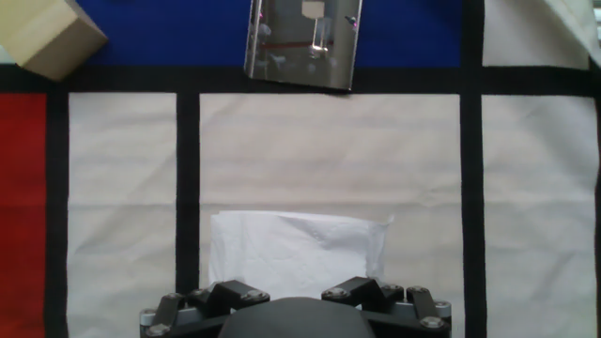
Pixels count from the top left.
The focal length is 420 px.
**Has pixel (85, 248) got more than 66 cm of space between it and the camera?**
Nope

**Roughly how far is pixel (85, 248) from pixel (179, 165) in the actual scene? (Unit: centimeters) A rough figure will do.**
11

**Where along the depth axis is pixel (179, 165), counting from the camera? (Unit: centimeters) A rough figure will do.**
39

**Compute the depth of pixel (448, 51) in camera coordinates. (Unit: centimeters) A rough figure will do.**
40

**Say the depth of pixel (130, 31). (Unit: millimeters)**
393

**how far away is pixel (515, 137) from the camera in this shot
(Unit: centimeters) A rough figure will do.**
40

